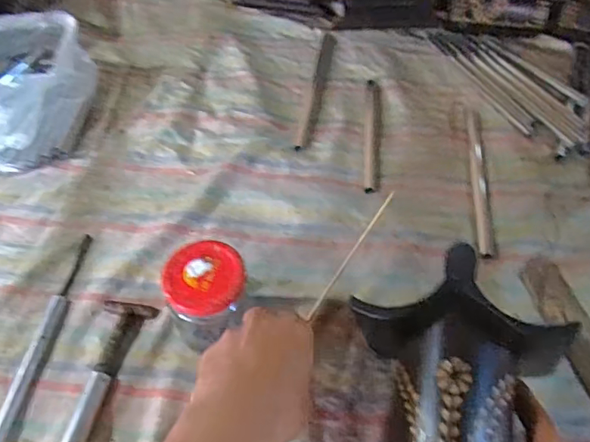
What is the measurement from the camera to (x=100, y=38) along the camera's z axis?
0.721 m

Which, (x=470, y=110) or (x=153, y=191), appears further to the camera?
(x=470, y=110)

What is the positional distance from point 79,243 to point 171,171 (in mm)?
124

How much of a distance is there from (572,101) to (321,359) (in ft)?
1.429

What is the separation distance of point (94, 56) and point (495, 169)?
527 millimetres

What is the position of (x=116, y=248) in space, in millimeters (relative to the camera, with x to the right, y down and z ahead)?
(-179, 28, 521)

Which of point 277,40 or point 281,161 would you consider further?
point 277,40

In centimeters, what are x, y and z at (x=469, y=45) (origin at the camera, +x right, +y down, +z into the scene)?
(23.2, -23.4, 69.3)

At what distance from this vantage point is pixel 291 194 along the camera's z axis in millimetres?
554

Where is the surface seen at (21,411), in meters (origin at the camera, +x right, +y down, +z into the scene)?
(-0.223, 0.155, 0.425)

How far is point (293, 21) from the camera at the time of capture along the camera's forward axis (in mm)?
756

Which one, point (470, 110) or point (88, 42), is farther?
point (88, 42)

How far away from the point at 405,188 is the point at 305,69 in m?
0.236

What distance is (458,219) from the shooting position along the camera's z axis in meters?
0.529

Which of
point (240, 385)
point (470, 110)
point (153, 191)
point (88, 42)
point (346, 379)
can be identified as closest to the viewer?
point (240, 385)

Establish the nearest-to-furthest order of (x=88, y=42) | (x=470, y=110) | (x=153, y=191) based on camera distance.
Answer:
(x=153, y=191)
(x=470, y=110)
(x=88, y=42)

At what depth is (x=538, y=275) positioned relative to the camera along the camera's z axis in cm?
48.8

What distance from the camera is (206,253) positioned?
1.354 feet

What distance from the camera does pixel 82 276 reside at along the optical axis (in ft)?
1.645

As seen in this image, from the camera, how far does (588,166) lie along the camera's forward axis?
1.843 ft

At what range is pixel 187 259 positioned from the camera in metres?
0.409

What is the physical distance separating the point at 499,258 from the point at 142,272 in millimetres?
347

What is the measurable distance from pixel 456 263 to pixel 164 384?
0.260 meters
